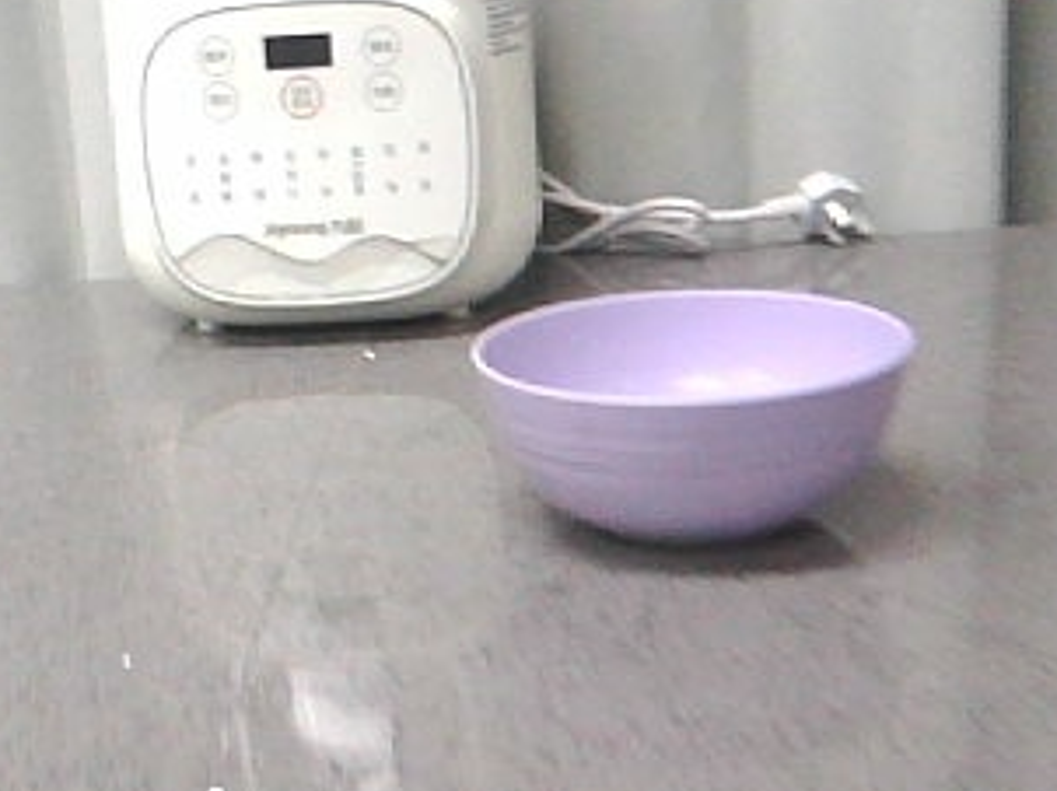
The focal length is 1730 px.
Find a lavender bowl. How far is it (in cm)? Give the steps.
Location: (677, 418)
Endpoints: (495, 416), (887, 416)
Apparent size = 887 - 495 = 392 px
Actual size: about 11.4 cm
Depth = focal length * actual size / apparent size = 1730 * 11.4 / 392 = 50.3 cm
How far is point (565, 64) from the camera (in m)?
0.944
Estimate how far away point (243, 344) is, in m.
0.816
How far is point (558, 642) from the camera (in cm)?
47.6
